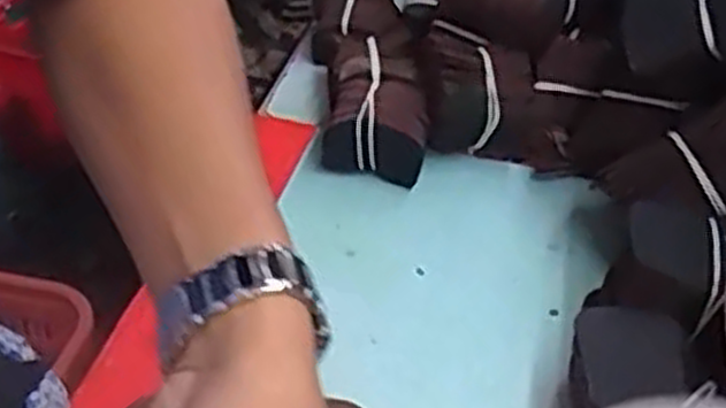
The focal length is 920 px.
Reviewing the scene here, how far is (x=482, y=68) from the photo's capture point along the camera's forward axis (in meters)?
0.738

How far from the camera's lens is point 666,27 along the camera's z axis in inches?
24.46

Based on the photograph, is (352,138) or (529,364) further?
(352,138)

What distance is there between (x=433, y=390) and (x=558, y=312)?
106 mm

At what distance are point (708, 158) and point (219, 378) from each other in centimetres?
42.8

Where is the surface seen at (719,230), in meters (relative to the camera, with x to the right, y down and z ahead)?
(0.220, 0.016, 0.570)

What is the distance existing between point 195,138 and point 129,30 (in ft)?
0.170

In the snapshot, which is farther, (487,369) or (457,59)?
(457,59)

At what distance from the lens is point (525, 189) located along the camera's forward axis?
73.9 cm

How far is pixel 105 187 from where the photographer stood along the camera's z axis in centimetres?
34.9

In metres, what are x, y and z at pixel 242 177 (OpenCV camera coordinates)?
(-0.041, -0.009, 0.316)

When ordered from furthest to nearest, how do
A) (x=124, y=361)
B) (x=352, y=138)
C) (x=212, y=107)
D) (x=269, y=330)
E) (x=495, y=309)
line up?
(x=352, y=138) → (x=495, y=309) → (x=124, y=361) → (x=212, y=107) → (x=269, y=330)

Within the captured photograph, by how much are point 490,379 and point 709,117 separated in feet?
0.719

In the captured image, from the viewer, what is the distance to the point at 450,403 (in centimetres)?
57.9

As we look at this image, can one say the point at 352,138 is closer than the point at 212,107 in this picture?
No

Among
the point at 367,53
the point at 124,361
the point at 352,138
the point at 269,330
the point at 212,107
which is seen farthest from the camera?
the point at 367,53

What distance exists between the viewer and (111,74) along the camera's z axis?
0.337 metres

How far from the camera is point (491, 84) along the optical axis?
0.734 meters

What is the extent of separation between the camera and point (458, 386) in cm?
58.7

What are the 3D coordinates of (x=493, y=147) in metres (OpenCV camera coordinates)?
(0.107, -0.046, 0.762)

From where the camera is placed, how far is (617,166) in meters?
0.678

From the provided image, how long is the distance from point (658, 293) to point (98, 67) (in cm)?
36.2

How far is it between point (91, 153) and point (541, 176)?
46.5 centimetres
